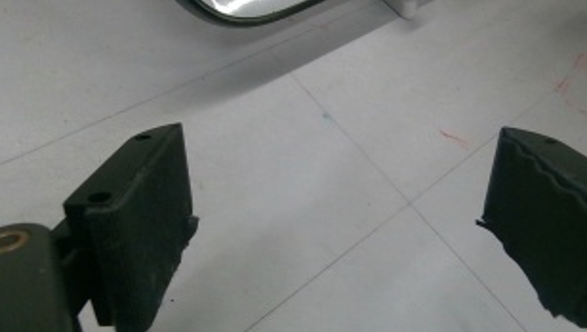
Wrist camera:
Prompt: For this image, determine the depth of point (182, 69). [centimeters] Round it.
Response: 18 cm

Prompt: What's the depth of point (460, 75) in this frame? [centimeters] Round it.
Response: 20 cm

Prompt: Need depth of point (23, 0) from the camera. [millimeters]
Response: 185 mm

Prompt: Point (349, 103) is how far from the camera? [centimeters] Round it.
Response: 18 cm

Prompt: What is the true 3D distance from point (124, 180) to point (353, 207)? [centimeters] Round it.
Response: 9 cm

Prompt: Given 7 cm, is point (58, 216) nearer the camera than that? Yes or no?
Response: no

